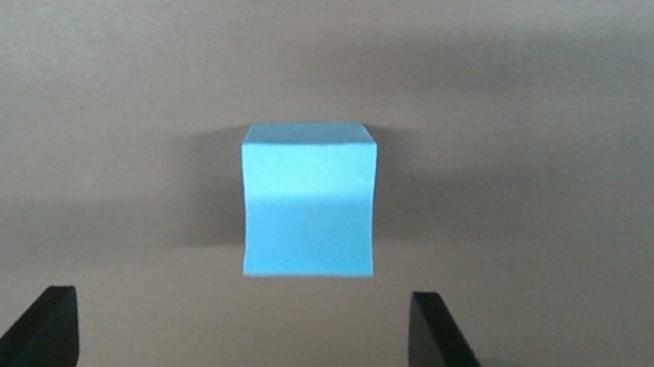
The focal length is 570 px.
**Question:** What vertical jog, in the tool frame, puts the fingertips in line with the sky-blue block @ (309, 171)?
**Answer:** up: 0.029 meters

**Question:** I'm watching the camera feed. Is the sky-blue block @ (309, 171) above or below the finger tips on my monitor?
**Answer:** above

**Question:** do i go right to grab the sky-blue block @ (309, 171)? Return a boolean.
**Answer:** true

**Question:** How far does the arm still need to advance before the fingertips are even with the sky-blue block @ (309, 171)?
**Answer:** 0.084 meters

